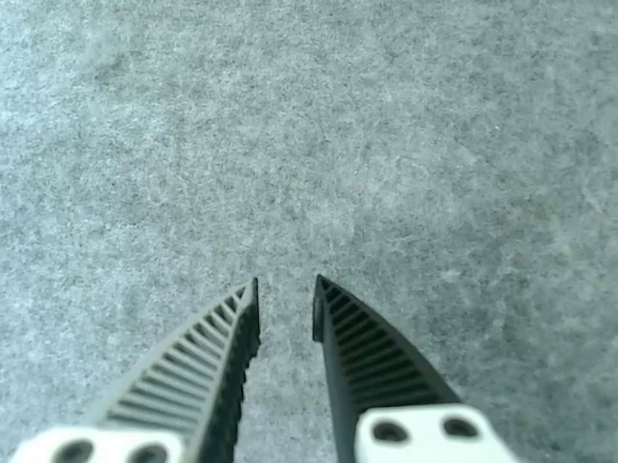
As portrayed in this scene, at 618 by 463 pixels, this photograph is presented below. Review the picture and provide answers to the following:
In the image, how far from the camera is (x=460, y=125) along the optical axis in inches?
7.73

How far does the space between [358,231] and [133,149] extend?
11.1 cm

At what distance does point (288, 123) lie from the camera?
0.201 m

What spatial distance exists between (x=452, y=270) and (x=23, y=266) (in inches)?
7.51

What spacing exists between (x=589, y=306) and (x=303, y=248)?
0.121 m

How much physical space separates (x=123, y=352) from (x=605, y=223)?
0.213 metres

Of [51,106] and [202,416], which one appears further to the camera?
[51,106]

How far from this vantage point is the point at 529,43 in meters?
0.200

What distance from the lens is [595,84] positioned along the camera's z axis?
0.195m

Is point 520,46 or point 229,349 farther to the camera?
point 520,46

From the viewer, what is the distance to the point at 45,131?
0.686ft

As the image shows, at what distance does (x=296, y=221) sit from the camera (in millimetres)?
195

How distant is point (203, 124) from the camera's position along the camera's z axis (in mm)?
203

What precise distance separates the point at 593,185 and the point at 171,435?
7.59 inches

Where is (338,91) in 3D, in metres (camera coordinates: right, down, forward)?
(0.014, -0.066, 0.203)

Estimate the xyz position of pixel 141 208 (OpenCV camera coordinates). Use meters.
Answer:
(-0.076, -0.011, 0.199)

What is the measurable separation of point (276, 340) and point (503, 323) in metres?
0.095

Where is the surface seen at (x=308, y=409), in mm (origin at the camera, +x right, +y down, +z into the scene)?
(0, 72, 180)

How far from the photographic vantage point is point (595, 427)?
0.172 metres

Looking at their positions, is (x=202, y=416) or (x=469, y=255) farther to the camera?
(x=469, y=255)

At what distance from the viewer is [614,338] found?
0.582 feet
